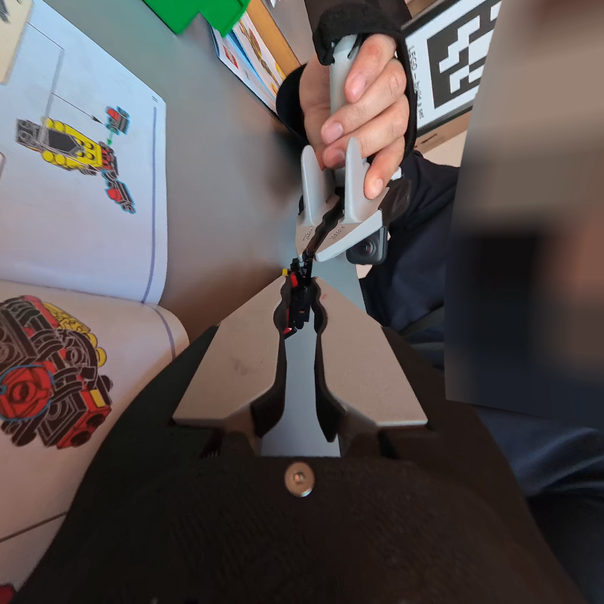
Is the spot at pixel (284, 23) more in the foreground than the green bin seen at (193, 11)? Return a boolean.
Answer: false
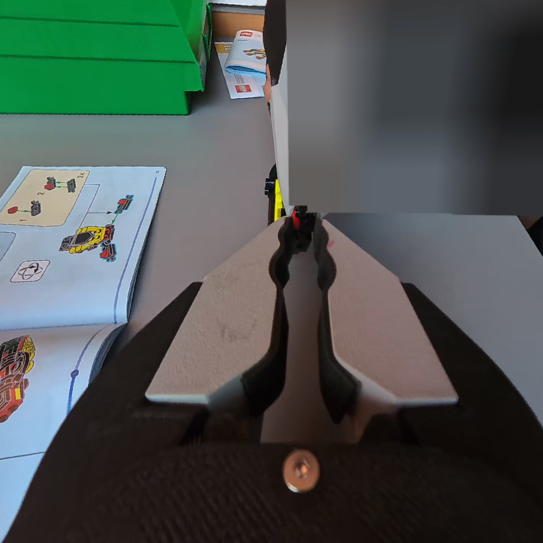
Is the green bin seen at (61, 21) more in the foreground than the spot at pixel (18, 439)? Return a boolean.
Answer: false
